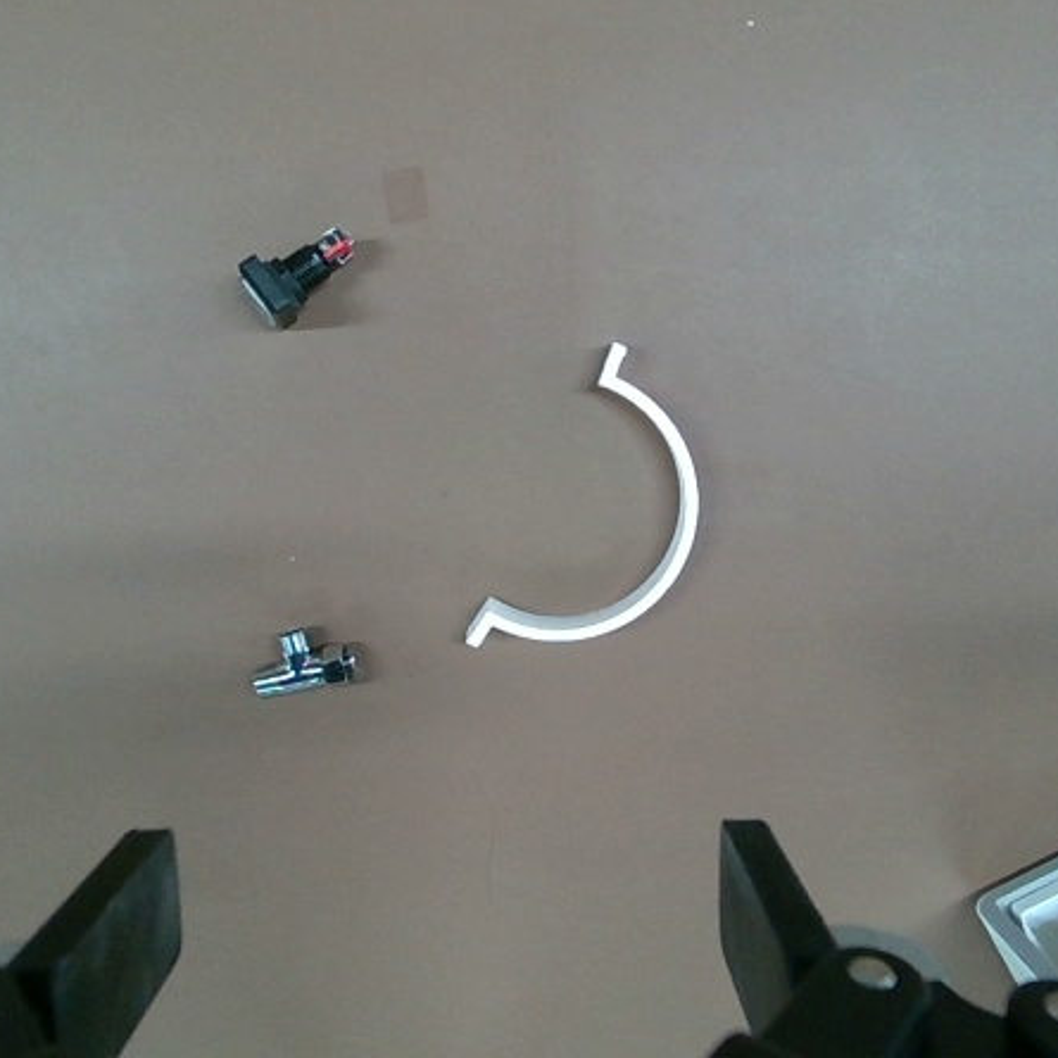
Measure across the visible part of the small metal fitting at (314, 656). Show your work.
Actual span ≈ 5.3 cm
Opposite edges: (264, 666), (351, 650)
Span in pixels = √((351 − 264)² + (666 − 650)²) = 88 px
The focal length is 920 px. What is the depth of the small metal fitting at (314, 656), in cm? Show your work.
Depth = focal length × actual span ÷ span in pixels = 920 × 5.3 ÷ 88 = 55.4 cm
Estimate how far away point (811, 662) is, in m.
0.55
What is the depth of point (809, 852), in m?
0.57
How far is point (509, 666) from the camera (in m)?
0.56
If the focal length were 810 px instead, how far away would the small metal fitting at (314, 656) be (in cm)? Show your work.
Depth = focal length × actual span ÷ span in pixels = 810 × 5.3 ÷ 88 = 48.8 cm
